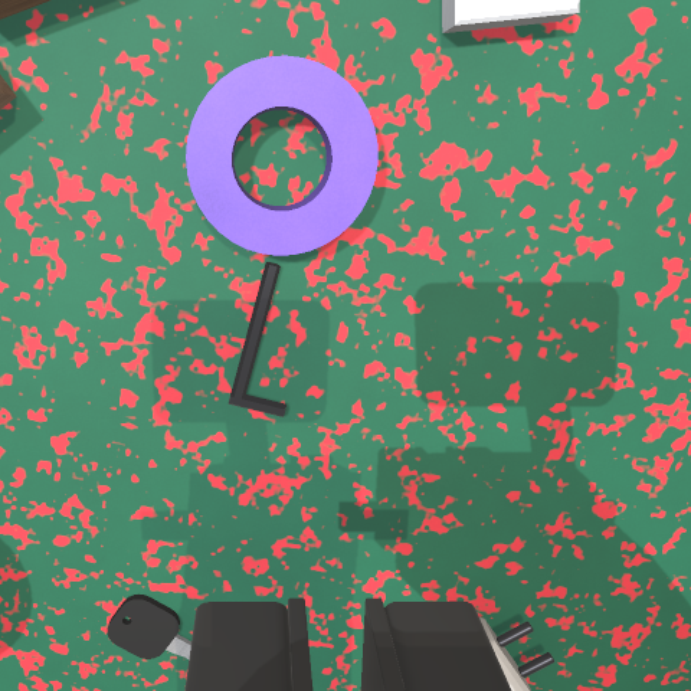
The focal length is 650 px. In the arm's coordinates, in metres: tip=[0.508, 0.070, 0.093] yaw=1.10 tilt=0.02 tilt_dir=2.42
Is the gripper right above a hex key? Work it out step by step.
Hex key: pixel (254, 346)
Spot straight below the gripper: (288, 352)
Error right in the image: about -0.013 m
Error up in the image: about 0.005 m
Image right, in the arm's axes = (cos(yaw), sin(yaw)) = (cos(1.10), sin(1.10)) = (0.454, 0.891)
Image up, in the arm's axes = (-sin(yaw), cos(yaw)) = (-0.891, 0.454)
Move = error right * image right + error up * image up = -0.013 * (0.454, 0.891) + 0.005 * (-0.891, 0.454) = (-0.010, -0.009) m
Goal = tip + move = (0.508, 0.070) + (-0.010, -0.009) = (0.498, 0.061) m
Distance to move = sqrt((-0.010)^2 + (-0.009)^2) = 0.013 m
Lined up (within 0.02 m)? 0.013 < 0.02, so yes
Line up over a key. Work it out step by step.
Key: pixel (147, 628)
Spot straight below the gripper: (288, 352)
Error right in the image: about -0.060 m
Error up in the image: about -0.122 m
Image right, in the arm's axes = (cos(yaw), sin(yaw)) = (cos(1.10), sin(1.10)) = (0.454, 0.891)
Image up, in the arm's axes = (-sin(yaw), cos(yaw)) = (-0.891, 0.454)
Move = error right * image right + error up * image up = -0.060 * (0.454, 0.891) + (-0.122) * (-0.891, 0.454) = (0.081, -0.109) m
Goal = tip + move = (0.508, 0.070) + (0.081, -0.109) = (0.589, -0.039) m
Distance to move = sqrt(0.081^2 + (-0.109)^2) = 0.136 m
Lined up to begin with (within 0.02 m)? 0.136 >= 0.02, so no
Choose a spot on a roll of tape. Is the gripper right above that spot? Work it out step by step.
Roll of tape: pixel (341, 163)
Spot straight below the gripper: (288, 352)
Error right in the image: about 0.016 m
Error up in the image: about 0.070 m
Image right, in the arm's axes = (cos(yaw), sin(yaw)) = (cos(1.10), sin(1.10)) = (0.454, 0.891)
Image up, in the arm's axes = (-sin(yaw), cos(yaw)) = (-0.891, 0.454)
Move = error right * image right + error up * image up = 0.016 * (0.454, 0.891) + 0.070 * (-0.891, 0.454) = (-0.055, 0.046) m
Goal = tip + move = (0.508, 0.070) + (-0.055, 0.046) = (0.453, 0.116) m
Distance to move = sqrt((-0.055)^2 + 0.046^2) = 0.072 m
Lined up (within 0.02 m)? 0.072 >= 0.02, so no
